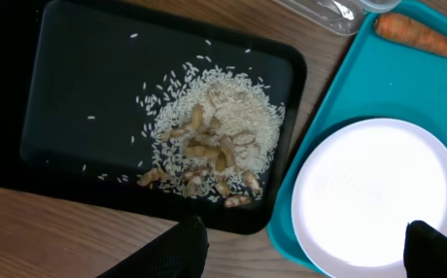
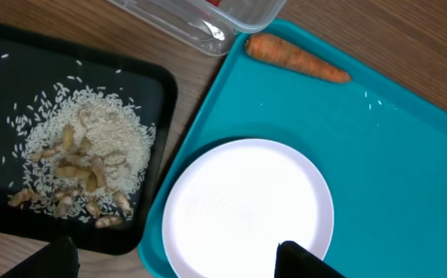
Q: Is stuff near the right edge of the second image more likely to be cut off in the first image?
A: yes
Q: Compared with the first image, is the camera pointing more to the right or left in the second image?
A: right
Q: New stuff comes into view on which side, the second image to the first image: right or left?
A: left
